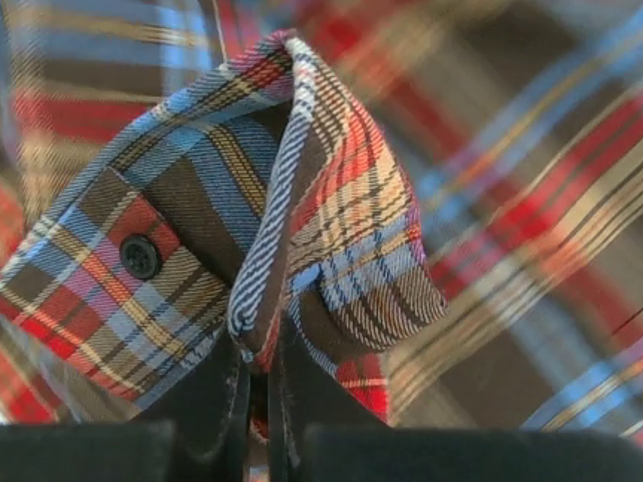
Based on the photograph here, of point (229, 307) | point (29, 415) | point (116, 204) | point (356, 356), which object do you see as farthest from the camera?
point (29, 415)

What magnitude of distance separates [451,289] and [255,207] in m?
0.166

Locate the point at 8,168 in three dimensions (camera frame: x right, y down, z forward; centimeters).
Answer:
(-13.6, -3.1, 24.2)

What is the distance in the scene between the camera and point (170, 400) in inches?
3.41

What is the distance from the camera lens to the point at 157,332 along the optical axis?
0.140m

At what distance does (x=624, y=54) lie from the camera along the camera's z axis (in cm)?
26.6

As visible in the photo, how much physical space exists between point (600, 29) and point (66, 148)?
237mm

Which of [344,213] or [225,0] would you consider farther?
[225,0]

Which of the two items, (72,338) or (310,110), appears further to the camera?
(72,338)

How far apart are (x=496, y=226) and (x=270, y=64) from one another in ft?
0.621

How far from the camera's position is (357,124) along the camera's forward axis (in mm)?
124

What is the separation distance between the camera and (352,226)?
0.440 feet

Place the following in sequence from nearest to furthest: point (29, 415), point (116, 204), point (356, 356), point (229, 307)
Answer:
point (229, 307) → point (116, 204) → point (356, 356) → point (29, 415)

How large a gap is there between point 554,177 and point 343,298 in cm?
17.3

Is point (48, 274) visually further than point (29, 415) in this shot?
No

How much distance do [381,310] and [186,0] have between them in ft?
0.610

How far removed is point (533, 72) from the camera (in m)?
0.271

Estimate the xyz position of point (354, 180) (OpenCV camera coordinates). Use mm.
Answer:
(7, -13, 131)

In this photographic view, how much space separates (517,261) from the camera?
0.280m

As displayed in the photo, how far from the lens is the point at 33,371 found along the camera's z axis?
24.2 cm

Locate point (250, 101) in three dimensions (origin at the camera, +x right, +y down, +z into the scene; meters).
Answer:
(-0.015, -0.029, 0.121)

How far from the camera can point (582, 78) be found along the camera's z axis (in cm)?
26.9

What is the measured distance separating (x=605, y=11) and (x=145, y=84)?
20.2 centimetres
